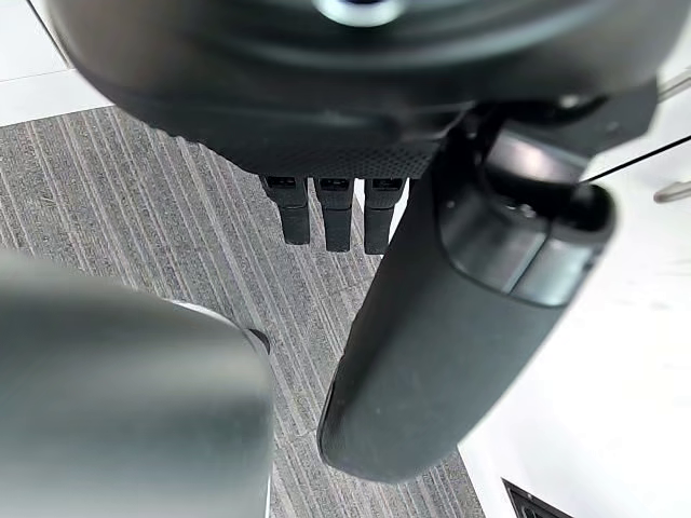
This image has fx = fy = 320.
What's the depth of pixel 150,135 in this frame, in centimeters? 58.1 cm
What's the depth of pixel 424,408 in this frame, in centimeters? 6.7 cm
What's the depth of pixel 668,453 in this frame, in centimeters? 29.3 cm
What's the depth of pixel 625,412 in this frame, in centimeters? 31.9 cm
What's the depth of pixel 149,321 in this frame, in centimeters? 6.1 cm
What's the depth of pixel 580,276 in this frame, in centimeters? 5.0 cm
